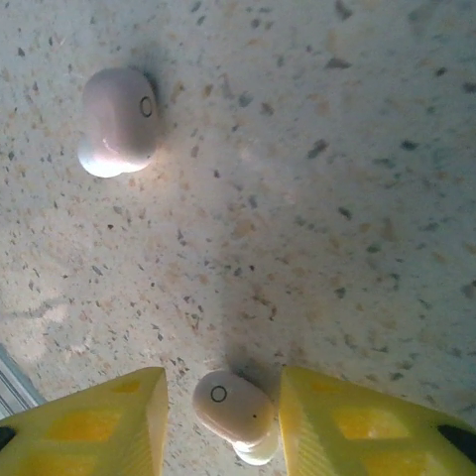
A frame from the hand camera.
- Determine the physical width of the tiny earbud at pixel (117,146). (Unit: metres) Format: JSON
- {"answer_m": 0.015}
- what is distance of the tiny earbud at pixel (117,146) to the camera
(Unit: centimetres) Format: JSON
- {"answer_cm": 8.2}
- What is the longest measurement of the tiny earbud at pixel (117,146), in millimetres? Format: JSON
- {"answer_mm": 23}
